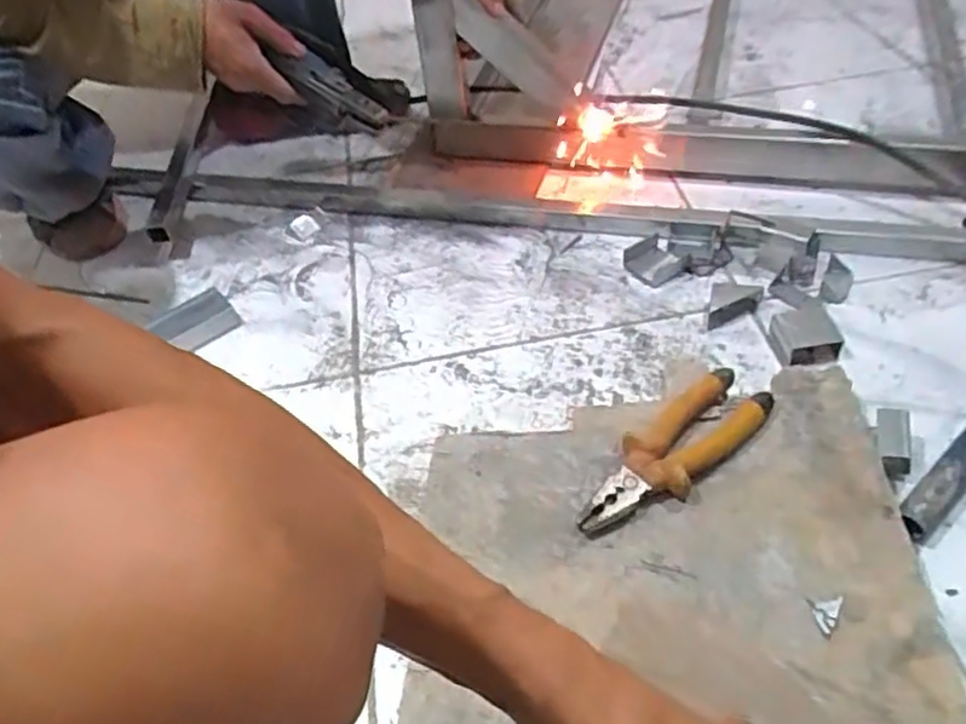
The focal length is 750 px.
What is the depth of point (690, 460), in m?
0.602
